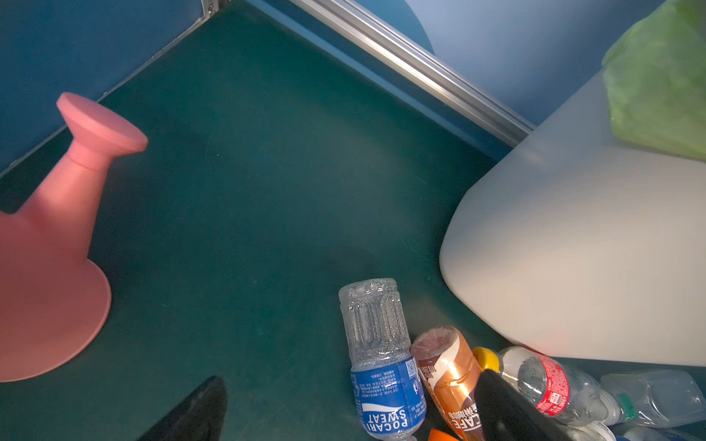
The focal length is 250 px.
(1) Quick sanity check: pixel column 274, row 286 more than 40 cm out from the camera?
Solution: Nope.
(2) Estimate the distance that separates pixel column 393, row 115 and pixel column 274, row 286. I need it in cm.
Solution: 31.7 cm.
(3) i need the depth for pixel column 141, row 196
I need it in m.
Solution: 0.249 m.
